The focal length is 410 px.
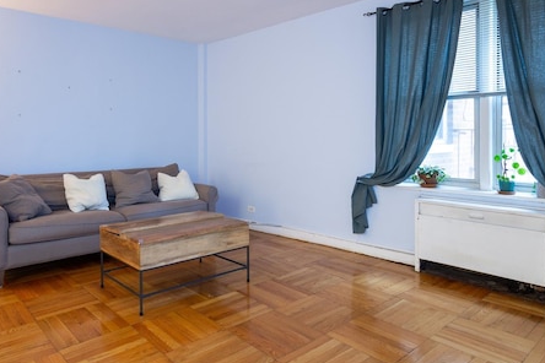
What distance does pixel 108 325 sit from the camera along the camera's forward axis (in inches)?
95.0

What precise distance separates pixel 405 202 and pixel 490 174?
0.68 metres

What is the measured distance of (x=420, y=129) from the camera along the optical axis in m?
3.50

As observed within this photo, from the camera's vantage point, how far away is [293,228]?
4612mm

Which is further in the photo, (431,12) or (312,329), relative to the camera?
(431,12)

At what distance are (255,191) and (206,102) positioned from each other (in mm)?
1474

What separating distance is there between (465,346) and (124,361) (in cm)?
182

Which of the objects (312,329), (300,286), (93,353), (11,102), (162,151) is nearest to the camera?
(93,353)

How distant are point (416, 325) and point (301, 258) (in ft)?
4.70

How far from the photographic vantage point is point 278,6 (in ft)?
12.9

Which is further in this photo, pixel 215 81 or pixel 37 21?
pixel 215 81

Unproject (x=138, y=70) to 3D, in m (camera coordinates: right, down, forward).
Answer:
(-1.64, -1.35, 4.72)

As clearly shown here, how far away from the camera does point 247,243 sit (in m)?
3.19

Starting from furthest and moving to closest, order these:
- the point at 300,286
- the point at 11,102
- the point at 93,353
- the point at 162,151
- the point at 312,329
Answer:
the point at 162,151 → the point at 11,102 → the point at 300,286 → the point at 312,329 → the point at 93,353

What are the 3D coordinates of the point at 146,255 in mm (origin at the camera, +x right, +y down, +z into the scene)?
(-818, 479, 2572)

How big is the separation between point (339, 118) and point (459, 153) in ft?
3.69

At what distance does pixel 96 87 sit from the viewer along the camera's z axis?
435cm

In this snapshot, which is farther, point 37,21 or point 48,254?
point 37,21

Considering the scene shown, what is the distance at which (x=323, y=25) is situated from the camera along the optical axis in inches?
164

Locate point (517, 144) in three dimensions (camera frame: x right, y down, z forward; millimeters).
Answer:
(1718, -274, 3082)

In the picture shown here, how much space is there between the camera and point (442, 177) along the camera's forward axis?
3653mm

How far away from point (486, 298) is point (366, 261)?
100 cm

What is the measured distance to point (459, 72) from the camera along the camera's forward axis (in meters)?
3.46
